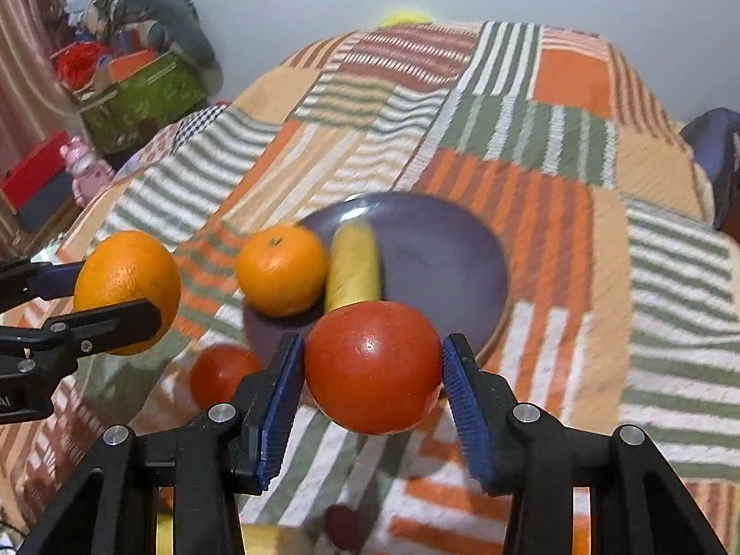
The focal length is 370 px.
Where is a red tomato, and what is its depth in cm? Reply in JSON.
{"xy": [372, 355], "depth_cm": 10.1}
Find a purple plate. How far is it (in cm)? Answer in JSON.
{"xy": [441, 261], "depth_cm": 26.6}
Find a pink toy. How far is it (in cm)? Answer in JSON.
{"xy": [92, 173], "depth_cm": 76.5}
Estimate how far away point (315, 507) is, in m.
0.164
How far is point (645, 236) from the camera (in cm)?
25.5
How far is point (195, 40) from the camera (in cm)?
122.6
